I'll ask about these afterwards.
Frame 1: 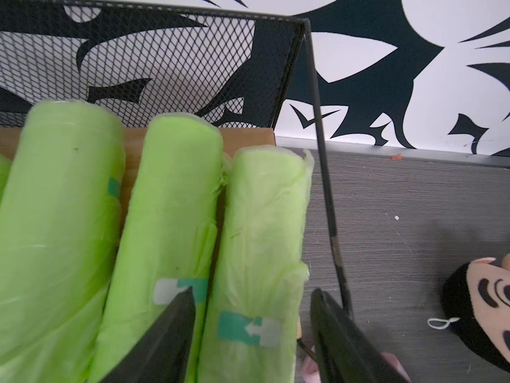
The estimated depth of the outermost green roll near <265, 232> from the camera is 10.6cm.
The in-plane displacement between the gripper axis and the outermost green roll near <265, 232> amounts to 0.8cm right and 2.0cm up.
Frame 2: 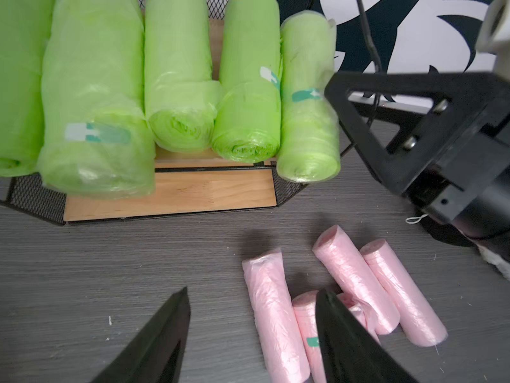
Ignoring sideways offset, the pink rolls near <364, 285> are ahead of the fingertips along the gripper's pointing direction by 14.4cm.
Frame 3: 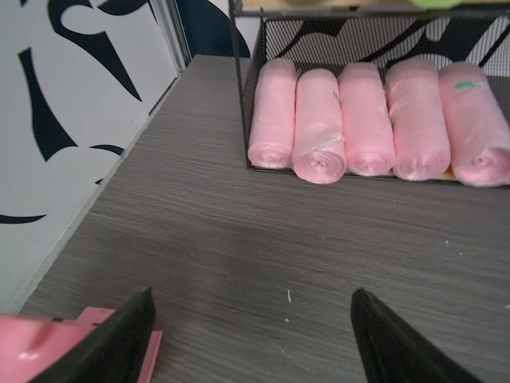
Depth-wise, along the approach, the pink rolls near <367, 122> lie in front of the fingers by 16.5cm.
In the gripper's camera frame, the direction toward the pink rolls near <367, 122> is up.
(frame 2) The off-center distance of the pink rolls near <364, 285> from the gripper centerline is 16.1cm right.
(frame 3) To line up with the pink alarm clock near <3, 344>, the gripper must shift left.
